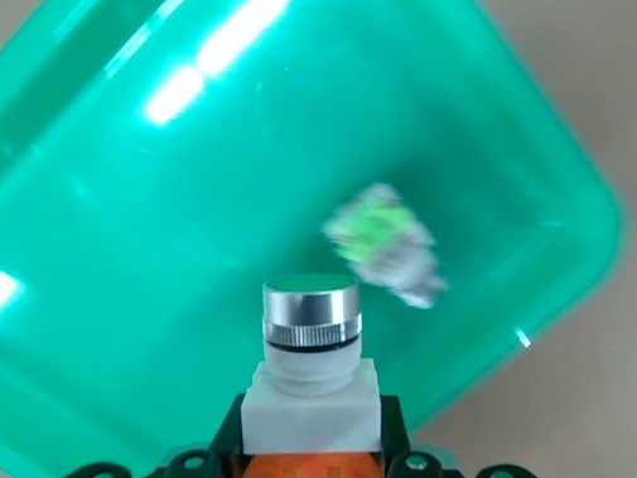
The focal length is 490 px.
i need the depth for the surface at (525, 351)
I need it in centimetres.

28.3

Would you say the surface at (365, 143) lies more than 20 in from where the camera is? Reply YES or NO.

NO

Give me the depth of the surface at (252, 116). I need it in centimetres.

23.8

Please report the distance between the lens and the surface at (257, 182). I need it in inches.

9.8

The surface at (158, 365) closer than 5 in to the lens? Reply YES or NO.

NO

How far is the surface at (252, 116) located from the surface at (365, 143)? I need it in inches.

2.2

